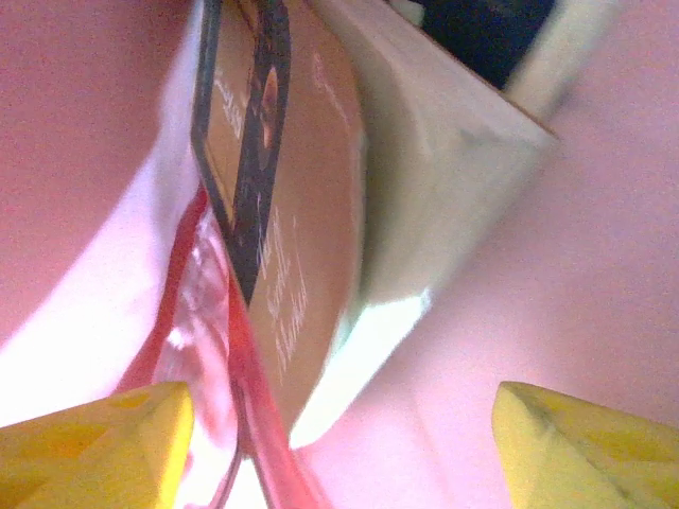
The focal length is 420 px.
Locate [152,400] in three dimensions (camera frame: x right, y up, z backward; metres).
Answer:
(-0.036, -0.029, -0.080)

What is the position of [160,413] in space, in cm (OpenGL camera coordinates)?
(-3.4, -3.1, -7.9)

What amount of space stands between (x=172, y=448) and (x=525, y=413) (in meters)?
0.07

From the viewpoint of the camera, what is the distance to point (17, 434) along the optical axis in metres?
0.07

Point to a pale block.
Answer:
(424, 212)

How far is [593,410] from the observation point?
7.5 cm

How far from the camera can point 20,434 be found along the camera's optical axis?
68 millimetres

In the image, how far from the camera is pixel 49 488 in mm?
55

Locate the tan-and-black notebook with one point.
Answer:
(302, 223)

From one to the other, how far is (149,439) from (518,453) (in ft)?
0.23

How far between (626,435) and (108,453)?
8.5cm

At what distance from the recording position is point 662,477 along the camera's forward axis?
5.8 cm

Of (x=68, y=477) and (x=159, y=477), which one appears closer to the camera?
(x=68, y=477)

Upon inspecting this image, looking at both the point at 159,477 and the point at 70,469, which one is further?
the point at 159,477

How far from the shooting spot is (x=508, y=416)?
3.43 inches

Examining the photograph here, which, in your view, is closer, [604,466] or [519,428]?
[604,466]

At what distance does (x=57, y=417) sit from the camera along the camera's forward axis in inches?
2.89

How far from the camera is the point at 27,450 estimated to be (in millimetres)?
65
